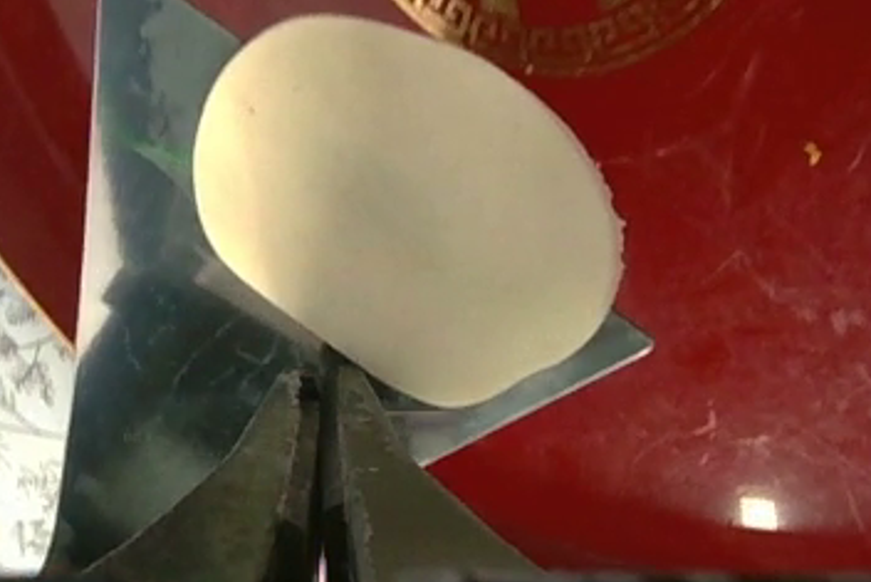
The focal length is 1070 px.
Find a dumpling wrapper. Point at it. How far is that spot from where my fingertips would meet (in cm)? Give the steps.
Where the fingertips would meet: pixel (323, 392), depth ≈ 14.9 cm
Dumpling wrapper: pixel (402, 196), depth ≈ 12.9 cm
Ahead = object depth − fingertip depth = 12.9 − 14.9 = -2.0 cm
Right of the fingertips ≈ 1.0 cm
Down from the fingertips ≈ -2.6 cm
Total distance = √(ahead² + right² + down²) = √((-2.0)² + 1.0² + (-2.6)²) = 3.4 cm
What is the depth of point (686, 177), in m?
0.168
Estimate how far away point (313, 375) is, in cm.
14.3
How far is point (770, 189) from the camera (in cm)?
16.1
